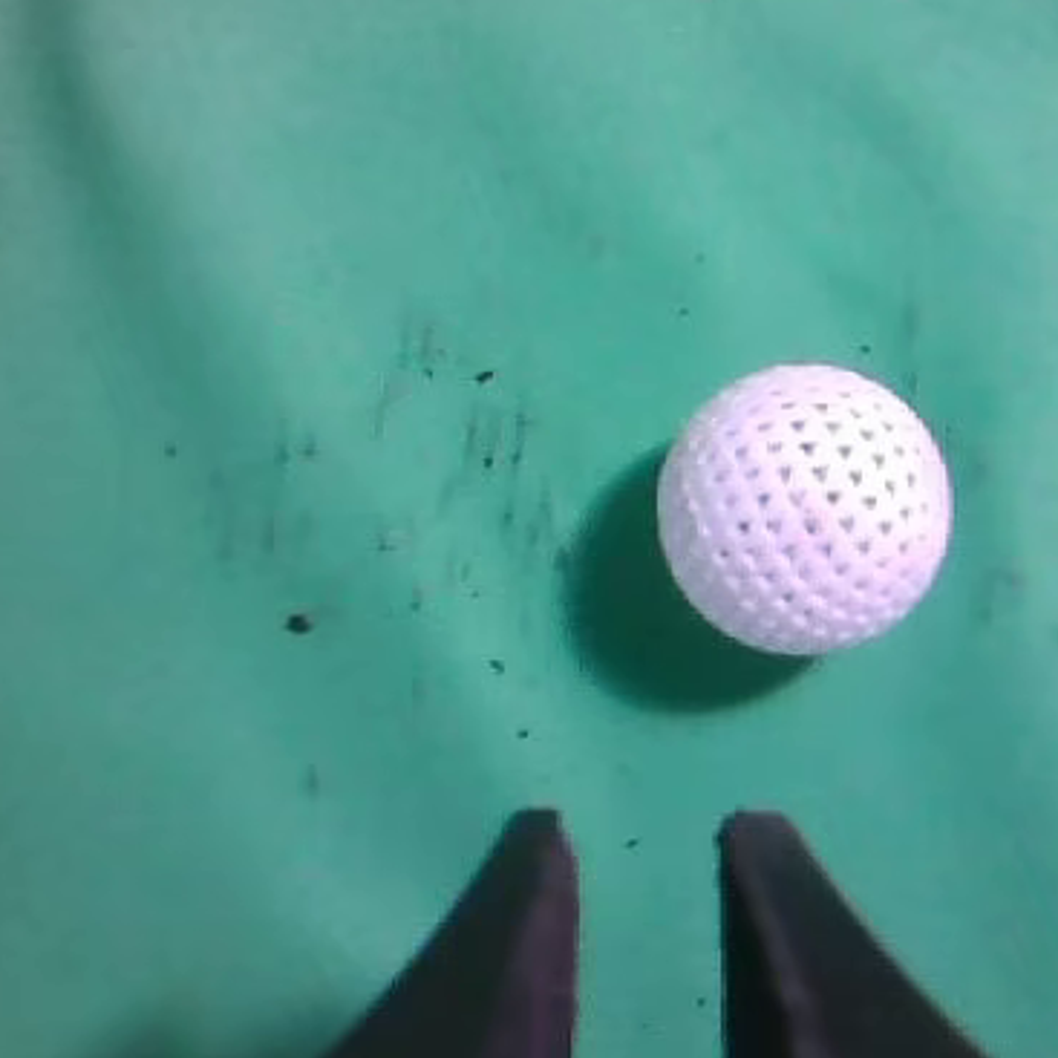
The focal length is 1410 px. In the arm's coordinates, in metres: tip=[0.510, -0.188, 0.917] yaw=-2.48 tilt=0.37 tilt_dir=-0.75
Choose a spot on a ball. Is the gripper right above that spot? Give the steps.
Ball: pixel (805, 511)
Spot straight below the gripper: (663, 630)
Offset right in the image: about 0.019 m
Offset up in the image: about 0.021 m
Image right, in the arm's axes = (cos(yaw), sin(yaw)) = (cos(-2.48), sin(-2.48)) = (-0.789, -0.614)
Image up, in the arm's axes = (-sin(yaw), cos(yaw)) = (0.614, -0.789)
Move = offset right * image right + offset up * image up = 0.019 * (-0.789, -0.614) + 0.021 * (0.614, -0.789) = (-0.002, -0.028) m
Target = tip + move = (0.510, -0.188) + (-0.002, -0.028) = (0.508, -0.216) m
Distance to move = sqrt((-0.002)^2 + (-0.028)^2) = 0.028 m
Lined up (within 0.02 m)? 0.028 >= 0.02, so no
